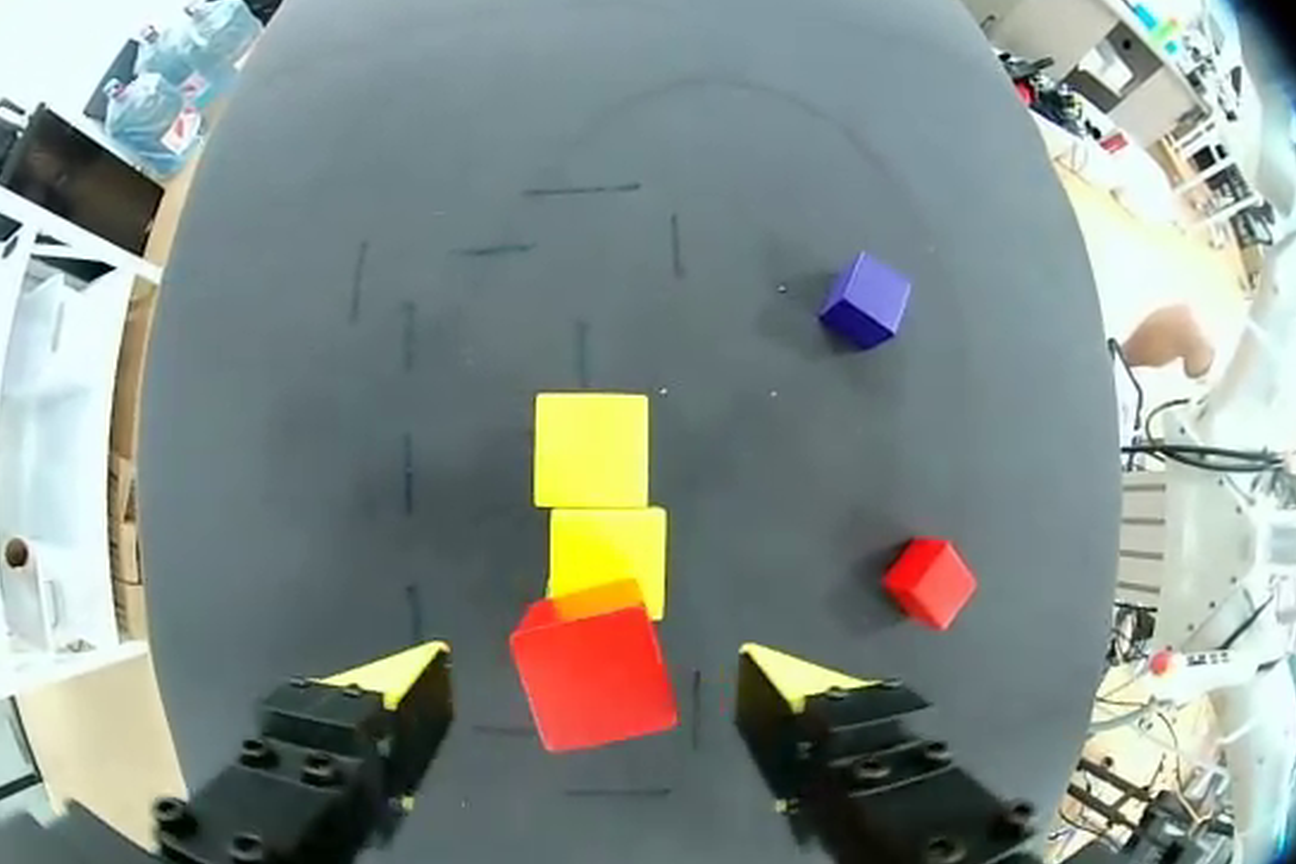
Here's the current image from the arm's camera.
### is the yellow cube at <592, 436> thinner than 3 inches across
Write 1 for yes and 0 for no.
1

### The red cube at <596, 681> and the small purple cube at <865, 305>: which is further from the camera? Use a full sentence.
When the red cube at <596, 681> and the small purple cube at <865, 305> are compared by camera distance, the farther is the small purple cube.

